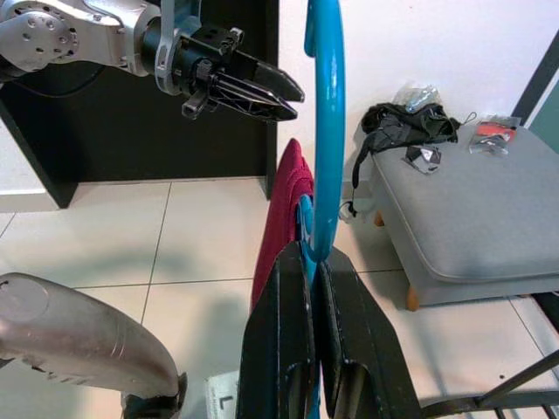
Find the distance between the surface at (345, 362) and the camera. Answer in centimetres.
6.4
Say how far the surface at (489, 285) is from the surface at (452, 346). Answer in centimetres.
25.7
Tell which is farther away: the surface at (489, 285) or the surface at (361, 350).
surface at (489, 285)
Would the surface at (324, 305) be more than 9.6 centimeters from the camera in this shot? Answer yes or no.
no
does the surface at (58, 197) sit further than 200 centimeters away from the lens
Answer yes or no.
no
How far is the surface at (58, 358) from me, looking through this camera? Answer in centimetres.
37.5
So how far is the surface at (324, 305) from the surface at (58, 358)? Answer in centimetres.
41.1
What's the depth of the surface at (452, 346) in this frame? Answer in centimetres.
102.2
